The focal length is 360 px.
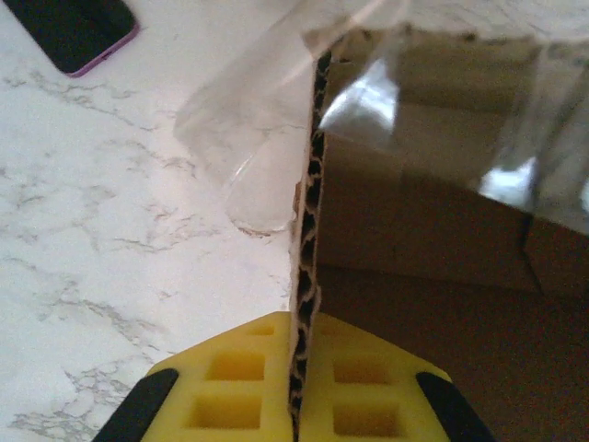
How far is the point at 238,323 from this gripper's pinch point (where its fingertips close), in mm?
202

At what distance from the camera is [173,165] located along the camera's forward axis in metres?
0.281

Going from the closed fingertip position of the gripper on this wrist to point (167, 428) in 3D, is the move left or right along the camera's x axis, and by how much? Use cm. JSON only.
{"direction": "left", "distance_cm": 1.9}

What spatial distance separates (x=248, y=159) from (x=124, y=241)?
0.380 feet

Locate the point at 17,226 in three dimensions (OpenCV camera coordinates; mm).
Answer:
(-212, 6, 274)

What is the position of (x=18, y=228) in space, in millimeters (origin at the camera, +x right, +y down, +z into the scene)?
(-211, 7, 274)

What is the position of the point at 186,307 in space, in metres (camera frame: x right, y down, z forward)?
(-0.084, 0.069, 0.282)

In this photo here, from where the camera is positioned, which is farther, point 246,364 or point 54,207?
point 54,207

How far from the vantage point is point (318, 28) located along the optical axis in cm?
28.8

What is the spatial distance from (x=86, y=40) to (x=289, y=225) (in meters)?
0.208

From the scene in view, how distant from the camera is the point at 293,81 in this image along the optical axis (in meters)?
0.287

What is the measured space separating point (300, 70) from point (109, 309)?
24.1 centimetres

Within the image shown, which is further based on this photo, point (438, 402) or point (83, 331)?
point (83, 331)

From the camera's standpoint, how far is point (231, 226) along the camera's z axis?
11.19 inches

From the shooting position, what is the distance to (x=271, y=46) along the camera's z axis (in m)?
0.285

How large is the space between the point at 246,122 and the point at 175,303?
6.00 inches

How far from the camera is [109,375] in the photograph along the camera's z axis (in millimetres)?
278

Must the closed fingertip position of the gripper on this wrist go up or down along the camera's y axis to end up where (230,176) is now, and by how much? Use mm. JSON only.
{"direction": "up", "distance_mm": 64}

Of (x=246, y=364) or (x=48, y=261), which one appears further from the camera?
(x=48, y=261)

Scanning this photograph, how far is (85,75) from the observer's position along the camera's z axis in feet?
0.906

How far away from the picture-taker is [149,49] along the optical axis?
0.916 ft

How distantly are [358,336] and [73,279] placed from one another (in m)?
0.272

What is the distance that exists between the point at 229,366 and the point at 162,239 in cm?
22.8

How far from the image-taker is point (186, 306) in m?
0.282

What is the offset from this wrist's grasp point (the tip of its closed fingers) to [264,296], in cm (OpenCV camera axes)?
(-2.4, 3.2, 19.1)
